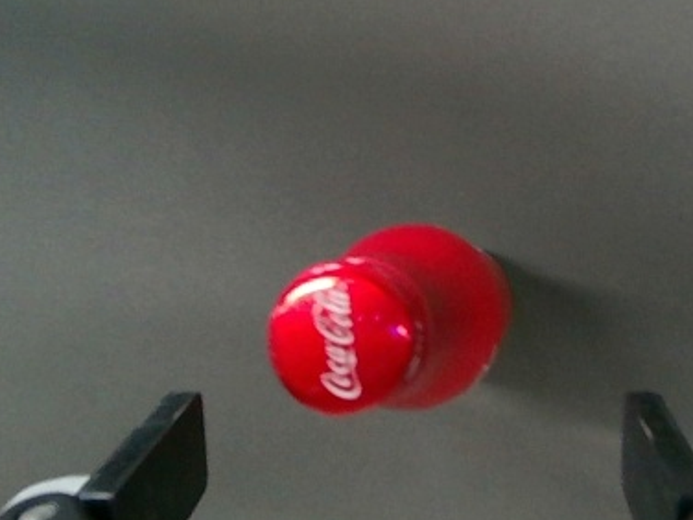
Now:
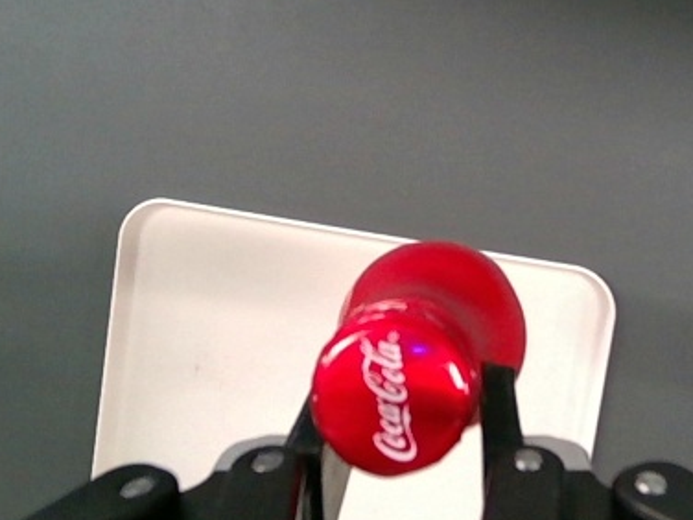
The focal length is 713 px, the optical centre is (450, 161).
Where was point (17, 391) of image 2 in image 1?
out of view
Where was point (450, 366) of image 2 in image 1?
moved
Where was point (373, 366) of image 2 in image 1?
moved
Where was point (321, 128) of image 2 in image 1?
out of view
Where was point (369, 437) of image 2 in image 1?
moved
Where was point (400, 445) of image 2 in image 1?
moved
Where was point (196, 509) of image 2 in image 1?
on the gripper
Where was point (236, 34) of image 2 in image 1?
[133, 389]
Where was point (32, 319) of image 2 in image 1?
out of view
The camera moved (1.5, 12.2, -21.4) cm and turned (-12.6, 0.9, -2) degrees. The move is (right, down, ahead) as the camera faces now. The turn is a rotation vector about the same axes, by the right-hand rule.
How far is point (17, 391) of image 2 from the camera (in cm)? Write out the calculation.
Same point in image 1: out of view, so can't triangulate
Estimated depth: about 56.3 cm
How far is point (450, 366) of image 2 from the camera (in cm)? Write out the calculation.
Same point in image 1: it moved, so can't triangulate
Estimated depth: about 11.4 cm
